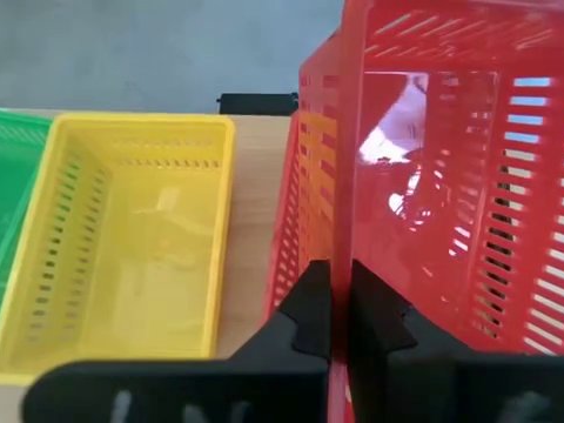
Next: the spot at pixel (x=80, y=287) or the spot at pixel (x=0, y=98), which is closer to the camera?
The spot at pixel (x=80, y=287) is nearer the lens.
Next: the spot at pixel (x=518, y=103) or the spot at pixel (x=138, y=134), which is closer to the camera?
The spot at pixel (x=518, y=103) is nearer the lens.
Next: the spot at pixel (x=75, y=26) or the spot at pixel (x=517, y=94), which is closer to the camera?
The spot at pixel (x=517, y=94) is nearer the lens.
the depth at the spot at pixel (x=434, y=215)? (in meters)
It's roughly 0.210 m from the lens.
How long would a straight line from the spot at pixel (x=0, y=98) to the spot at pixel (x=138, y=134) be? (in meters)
Roughly 1.627 m.
